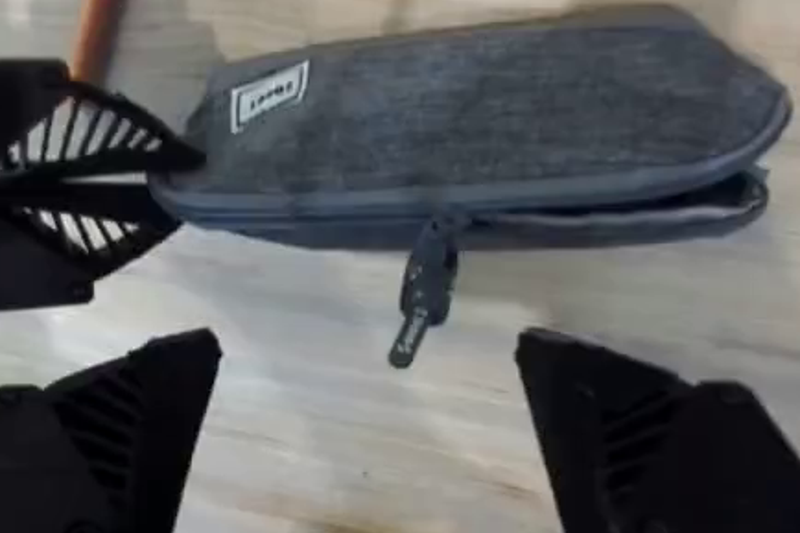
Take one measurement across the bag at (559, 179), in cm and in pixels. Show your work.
Real size ≈ 18.8 cm
Edges: (200, 226), (761, 154)
Size in pixels = √((761 − 200)² + (226 − 154)²) = 566 px
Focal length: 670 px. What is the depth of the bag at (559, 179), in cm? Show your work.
Distance = focal length × real size / size in pixels = 670 × 18.8 / 566 = 22.3 cm
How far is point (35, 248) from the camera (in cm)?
23.9
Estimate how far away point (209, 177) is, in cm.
24.8
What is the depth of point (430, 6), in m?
0.281
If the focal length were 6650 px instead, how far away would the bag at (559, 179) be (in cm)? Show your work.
Distance = focal length × real size / size in pixels = 6650 × 18.8 / 566 = 220.9 cm
